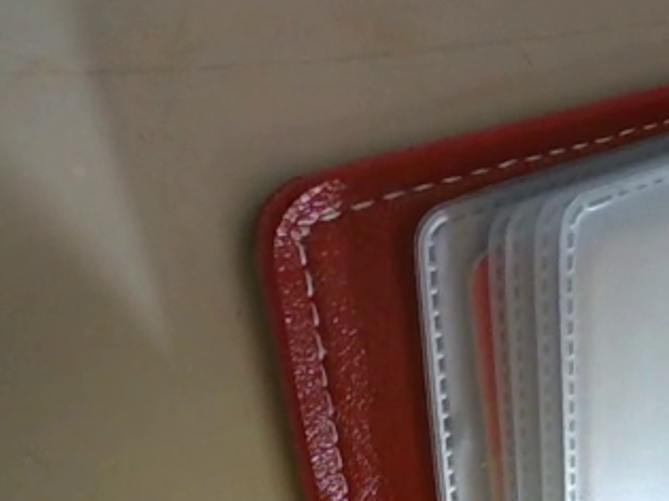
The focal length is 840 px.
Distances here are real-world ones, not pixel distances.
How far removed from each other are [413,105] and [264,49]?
0.57 inches

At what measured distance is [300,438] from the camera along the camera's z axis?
2.95 inches

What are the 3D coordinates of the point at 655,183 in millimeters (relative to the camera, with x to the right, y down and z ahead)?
(29, -6, 75)

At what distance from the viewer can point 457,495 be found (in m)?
0.08

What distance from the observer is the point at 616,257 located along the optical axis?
0.07m

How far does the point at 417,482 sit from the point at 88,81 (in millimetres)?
45

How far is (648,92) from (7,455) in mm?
69

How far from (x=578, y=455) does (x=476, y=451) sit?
0.033 ft

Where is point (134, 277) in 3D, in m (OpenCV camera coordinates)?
(-0.015, 0.002, 0.066)

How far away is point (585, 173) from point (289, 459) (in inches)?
1.53

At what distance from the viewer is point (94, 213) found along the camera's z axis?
0.06 m

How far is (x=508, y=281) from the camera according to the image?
0.241 feet

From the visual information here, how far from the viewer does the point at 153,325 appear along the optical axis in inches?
2.65

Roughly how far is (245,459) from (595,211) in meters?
0.04

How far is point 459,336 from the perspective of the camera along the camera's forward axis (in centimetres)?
7.5

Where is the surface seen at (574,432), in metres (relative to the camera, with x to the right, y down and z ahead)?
(0.023, 0.017, 0.077)

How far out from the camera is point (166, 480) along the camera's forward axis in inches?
2.80

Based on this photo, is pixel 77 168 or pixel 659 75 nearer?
pixel 77 168

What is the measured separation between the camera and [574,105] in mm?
83
